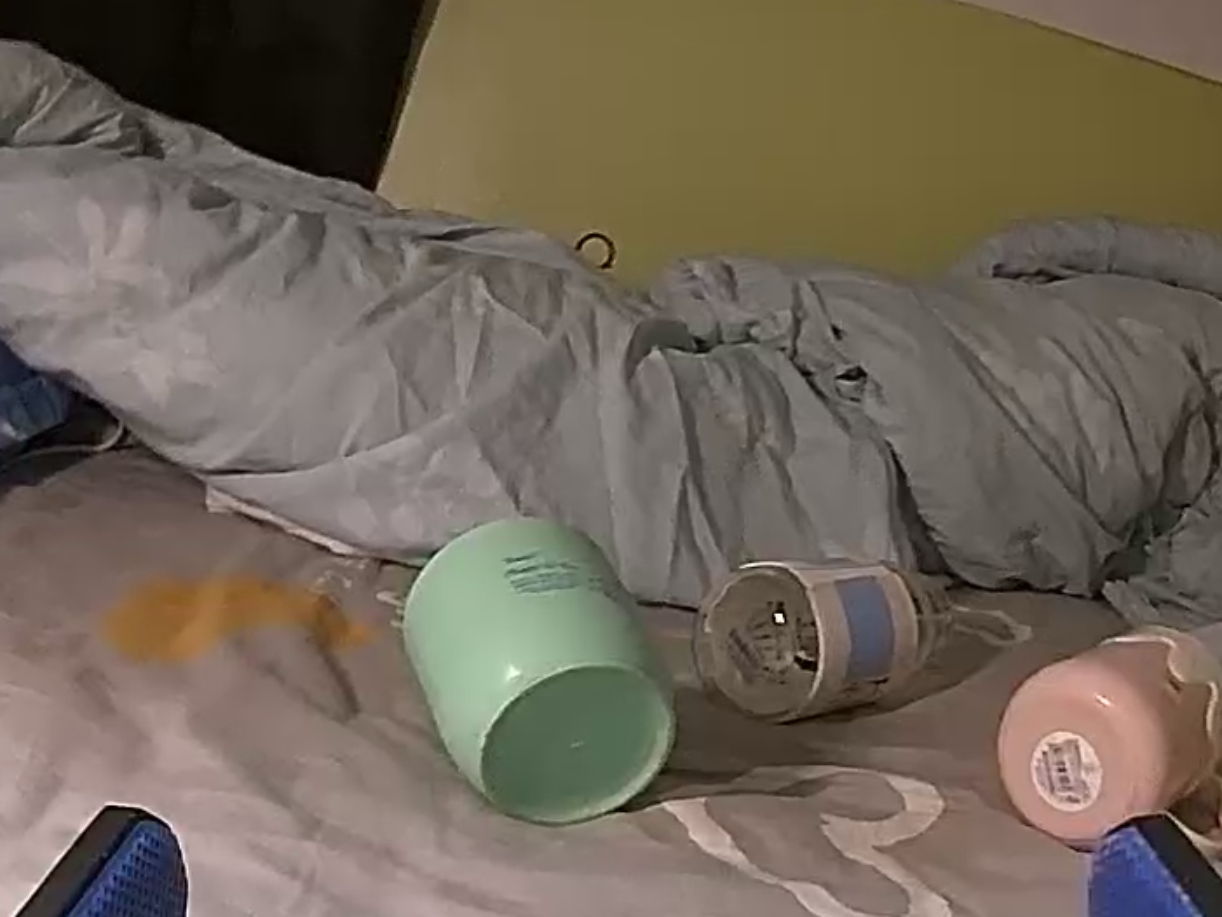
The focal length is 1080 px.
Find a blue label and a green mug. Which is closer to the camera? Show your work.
Blue label: pixel (874, 624), depth ≈ 51.9 cm
Green mug: pixel (541, 670), depth ≈ 34.8 cm
Comparison: 34.8 < 51.9
Answer: green mug
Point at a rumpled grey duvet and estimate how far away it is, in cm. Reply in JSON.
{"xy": [637, 391], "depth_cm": 65.6}
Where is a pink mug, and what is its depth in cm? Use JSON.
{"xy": [1099, 740], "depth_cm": 39.5}
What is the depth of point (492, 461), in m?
0.606
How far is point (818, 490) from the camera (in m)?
0.697
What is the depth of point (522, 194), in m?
1.055
